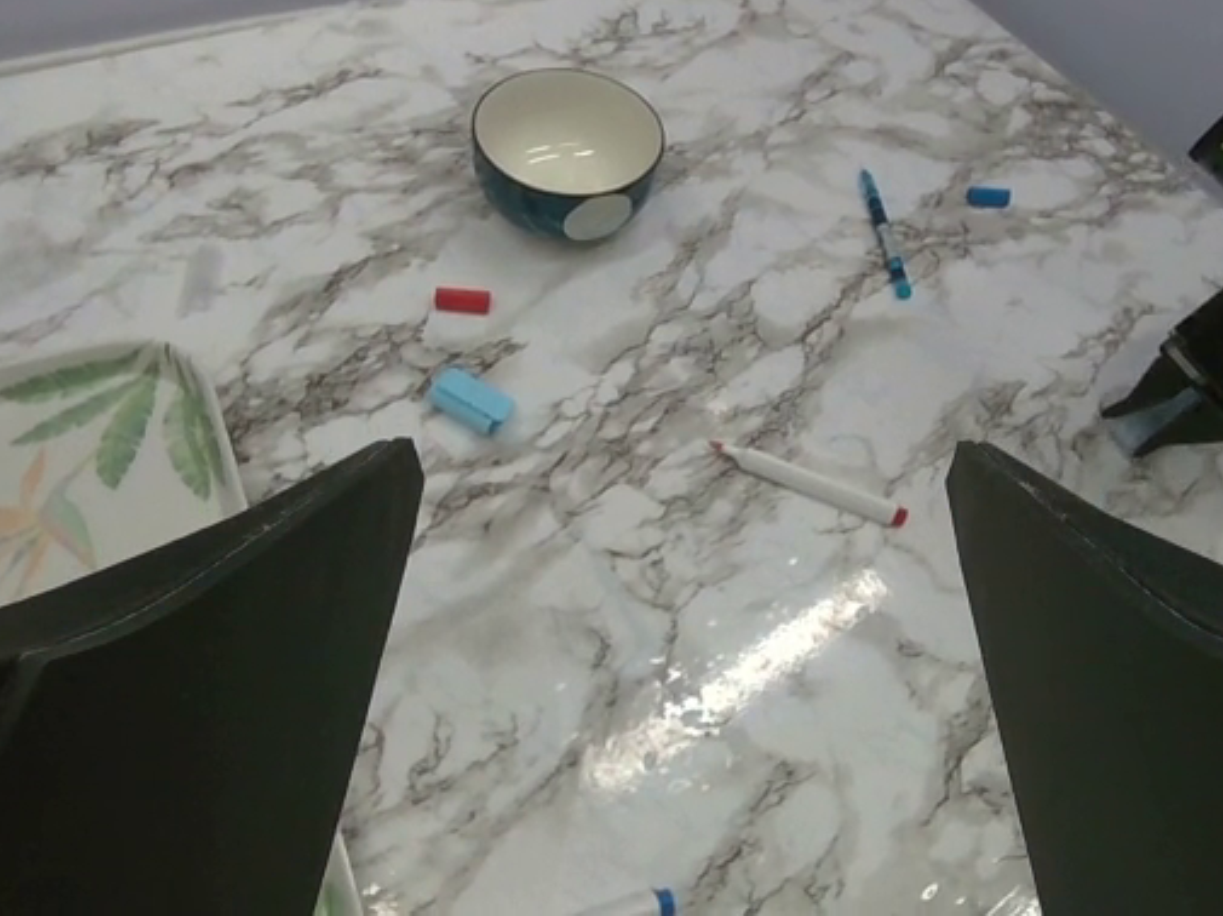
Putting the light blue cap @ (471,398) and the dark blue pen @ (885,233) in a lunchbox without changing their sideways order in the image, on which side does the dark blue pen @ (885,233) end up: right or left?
right

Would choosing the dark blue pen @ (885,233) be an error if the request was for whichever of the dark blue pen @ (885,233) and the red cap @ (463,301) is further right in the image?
no

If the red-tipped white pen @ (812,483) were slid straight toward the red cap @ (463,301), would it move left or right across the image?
left

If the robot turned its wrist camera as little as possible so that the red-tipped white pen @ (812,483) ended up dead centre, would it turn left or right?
right

